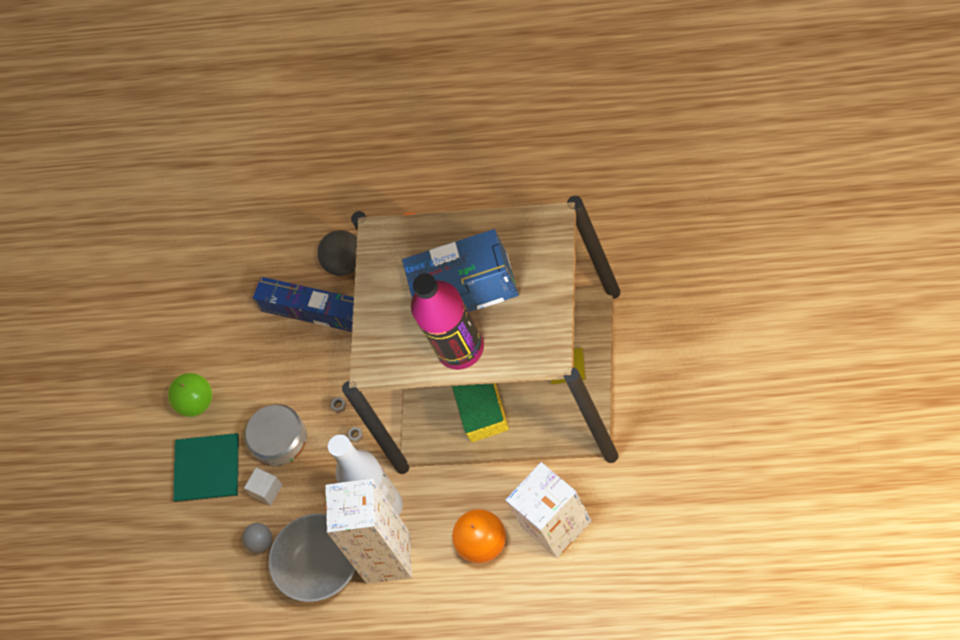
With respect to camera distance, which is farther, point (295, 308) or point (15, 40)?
point (15, 40)

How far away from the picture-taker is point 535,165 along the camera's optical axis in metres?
4.328

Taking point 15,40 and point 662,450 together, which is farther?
point 15,40

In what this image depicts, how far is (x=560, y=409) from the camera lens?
163.24 inches

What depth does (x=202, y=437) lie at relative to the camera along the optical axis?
13.972ft

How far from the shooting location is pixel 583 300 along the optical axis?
4.207 metres

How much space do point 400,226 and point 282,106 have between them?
1.761 ft

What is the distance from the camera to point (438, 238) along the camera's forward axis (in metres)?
3.981

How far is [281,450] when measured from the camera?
13.749 feet

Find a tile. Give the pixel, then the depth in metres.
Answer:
[206, 467], 4.238 metres

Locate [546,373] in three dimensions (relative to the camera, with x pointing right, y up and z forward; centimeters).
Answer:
(8.6, -7.0, 386.5)

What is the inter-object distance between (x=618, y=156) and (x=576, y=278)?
7.85 inches

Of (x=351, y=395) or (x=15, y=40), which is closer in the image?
(x=351, y=395)

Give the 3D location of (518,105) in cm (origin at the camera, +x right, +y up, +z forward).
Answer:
(5.7, 31.6, 437.5)

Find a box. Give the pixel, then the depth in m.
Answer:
(368,531), 3.936 m

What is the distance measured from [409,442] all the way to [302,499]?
172 mm

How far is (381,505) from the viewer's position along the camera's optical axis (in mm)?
3979

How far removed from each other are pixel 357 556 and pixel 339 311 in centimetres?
40.4

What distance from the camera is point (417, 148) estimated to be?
172.57 inches
